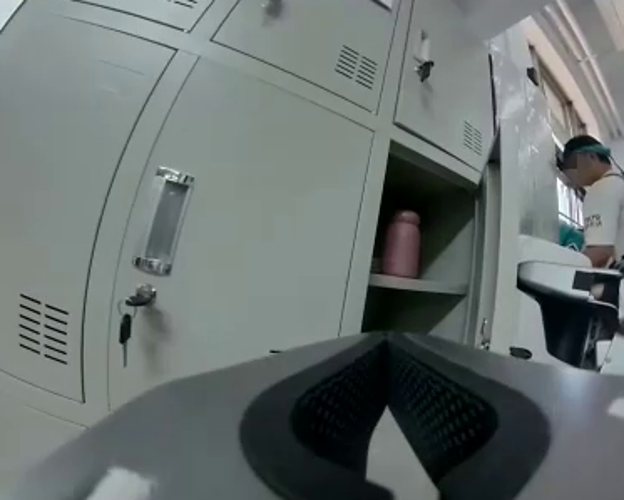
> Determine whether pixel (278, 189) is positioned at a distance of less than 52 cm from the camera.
yes
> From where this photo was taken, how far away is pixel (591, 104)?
Approximately 262.0 cm.
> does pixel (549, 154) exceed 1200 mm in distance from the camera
no
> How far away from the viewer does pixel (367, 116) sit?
Looks like 34.4 cm.
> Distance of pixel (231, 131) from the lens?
It's roughly 28.9 cm from the lens.
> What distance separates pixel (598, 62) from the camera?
I'd estimate 188.0 cm.
